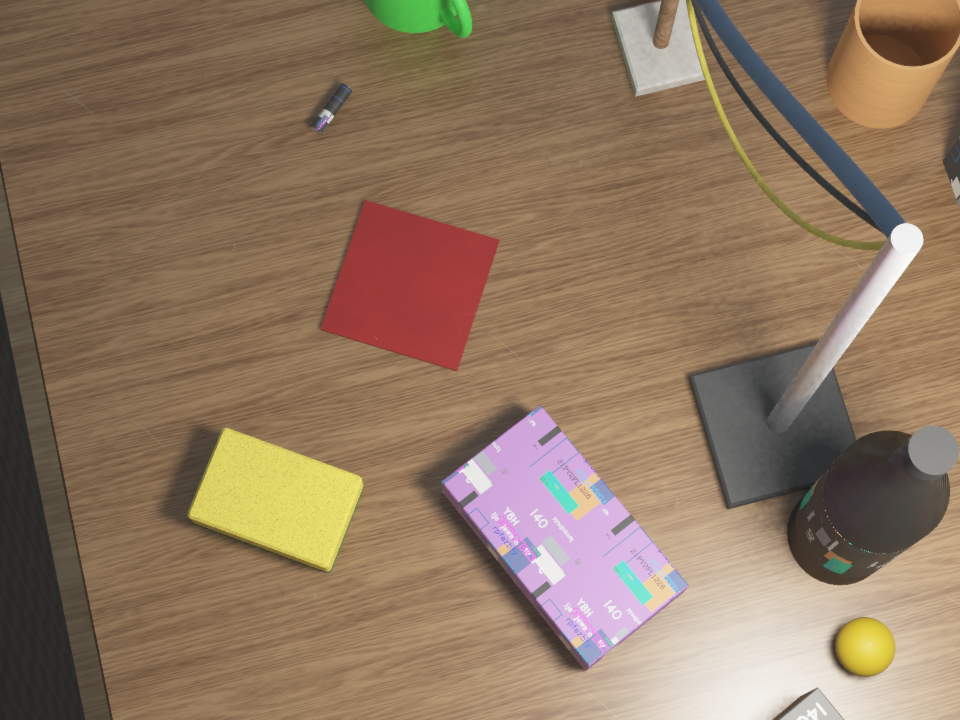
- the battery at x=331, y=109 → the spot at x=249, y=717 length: 0.47 metres
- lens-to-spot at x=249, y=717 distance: 1.37 metres
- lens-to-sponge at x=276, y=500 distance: 1.38 metres
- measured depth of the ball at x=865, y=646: 1.34 metres
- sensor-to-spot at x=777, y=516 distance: 1.41 metres
